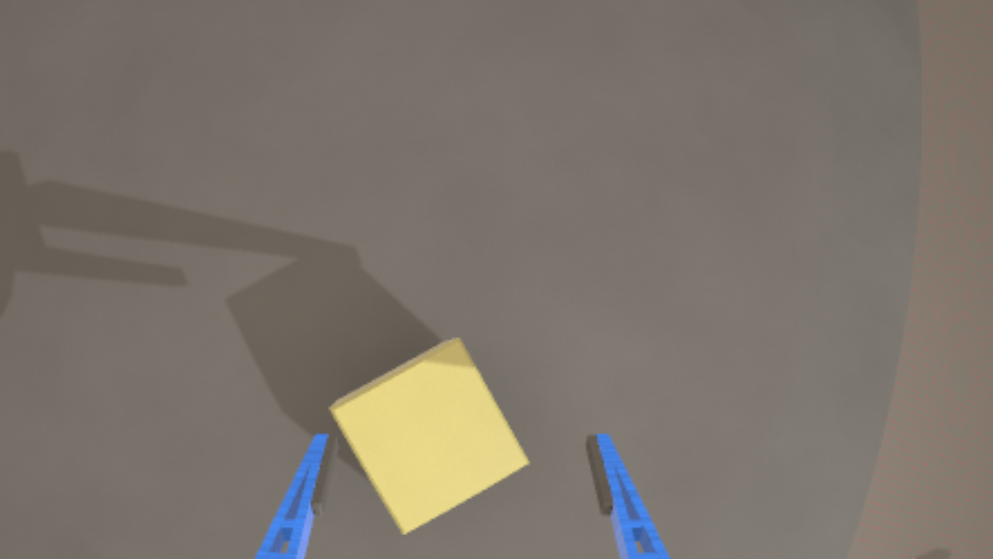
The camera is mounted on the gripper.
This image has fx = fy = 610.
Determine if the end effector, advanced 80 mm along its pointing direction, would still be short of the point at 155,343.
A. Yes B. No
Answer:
B
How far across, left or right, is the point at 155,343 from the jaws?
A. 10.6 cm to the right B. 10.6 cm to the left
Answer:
B
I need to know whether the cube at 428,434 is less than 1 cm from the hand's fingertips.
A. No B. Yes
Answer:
A
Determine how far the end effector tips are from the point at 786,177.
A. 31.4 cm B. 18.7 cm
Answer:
B
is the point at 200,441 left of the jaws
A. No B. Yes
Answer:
B
